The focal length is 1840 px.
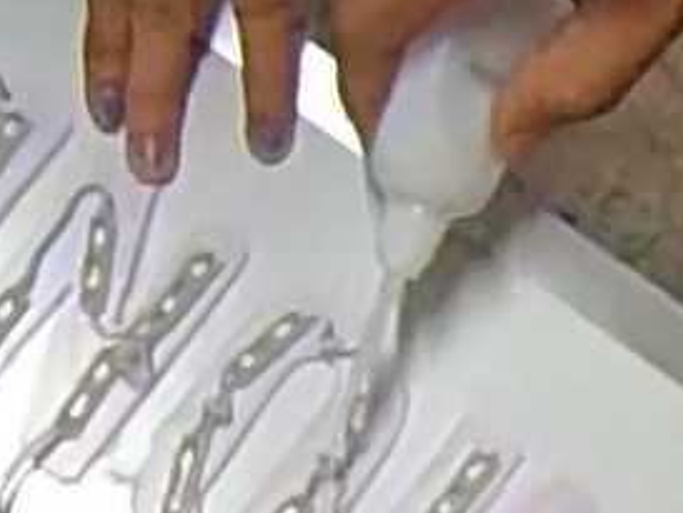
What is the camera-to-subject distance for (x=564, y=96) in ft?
1.455

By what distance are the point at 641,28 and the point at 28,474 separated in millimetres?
201

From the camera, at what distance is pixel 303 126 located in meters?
0.525

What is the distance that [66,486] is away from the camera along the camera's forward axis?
49.4 cm

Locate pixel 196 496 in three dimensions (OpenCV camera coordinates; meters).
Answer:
(-0.039, 0.065, 0.493)

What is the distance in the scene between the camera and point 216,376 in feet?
1.640

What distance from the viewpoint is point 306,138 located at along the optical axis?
524 millimetres

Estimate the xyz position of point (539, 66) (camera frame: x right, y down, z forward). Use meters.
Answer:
(0.047, -0.046, 0.446)

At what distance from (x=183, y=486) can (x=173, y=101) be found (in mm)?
107

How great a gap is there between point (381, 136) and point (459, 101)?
2.1 cm

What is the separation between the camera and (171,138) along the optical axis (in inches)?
20.23

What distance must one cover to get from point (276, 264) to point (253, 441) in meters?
0.050

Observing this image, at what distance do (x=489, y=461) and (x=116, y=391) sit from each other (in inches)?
4.03

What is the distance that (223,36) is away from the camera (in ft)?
1.739

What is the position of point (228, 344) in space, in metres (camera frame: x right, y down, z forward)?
(-0.031, 0.024, 0.503)

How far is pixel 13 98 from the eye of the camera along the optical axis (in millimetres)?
517

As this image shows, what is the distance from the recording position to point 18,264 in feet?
1.676

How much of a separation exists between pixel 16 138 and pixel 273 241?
7.9cm
